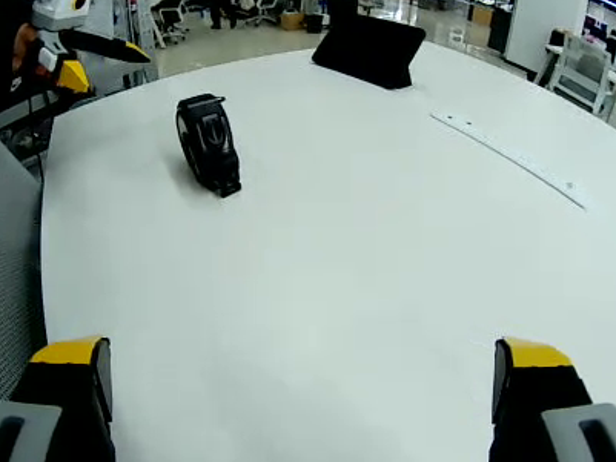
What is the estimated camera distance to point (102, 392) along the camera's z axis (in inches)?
3.16

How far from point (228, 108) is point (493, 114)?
0.483 metres

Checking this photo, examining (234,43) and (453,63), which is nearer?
(453,63)

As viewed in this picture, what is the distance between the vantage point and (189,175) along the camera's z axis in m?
0.347

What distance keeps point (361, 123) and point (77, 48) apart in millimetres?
424

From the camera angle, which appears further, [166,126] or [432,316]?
[166,126]

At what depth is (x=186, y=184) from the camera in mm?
335

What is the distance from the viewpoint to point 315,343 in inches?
8.54

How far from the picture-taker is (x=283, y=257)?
0.887 ft

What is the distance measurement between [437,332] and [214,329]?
161mm

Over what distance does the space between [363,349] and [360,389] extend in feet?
0.098

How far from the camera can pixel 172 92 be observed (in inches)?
20.84

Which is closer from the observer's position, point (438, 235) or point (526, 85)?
point (438, 235)

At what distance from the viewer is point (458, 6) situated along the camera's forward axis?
4662mm

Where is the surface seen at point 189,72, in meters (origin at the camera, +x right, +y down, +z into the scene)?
(-0.257, -0.339, 0.614)

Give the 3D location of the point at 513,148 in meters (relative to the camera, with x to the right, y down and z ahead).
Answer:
(0.325, -0.119, 0.427)

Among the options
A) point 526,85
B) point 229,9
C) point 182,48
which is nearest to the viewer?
point 526,85

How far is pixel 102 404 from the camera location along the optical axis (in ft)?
0.249

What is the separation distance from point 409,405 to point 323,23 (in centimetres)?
498.2

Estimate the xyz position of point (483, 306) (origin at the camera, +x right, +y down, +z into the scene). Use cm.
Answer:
(14.3, 6.5, 23.6)

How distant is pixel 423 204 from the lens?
32.4 centimetres

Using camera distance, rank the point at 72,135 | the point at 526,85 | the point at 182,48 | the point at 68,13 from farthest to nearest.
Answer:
the point at 182,48 → the point at 526,85 → the point at 72,135 → the point at 68,13

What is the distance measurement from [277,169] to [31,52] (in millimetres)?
339
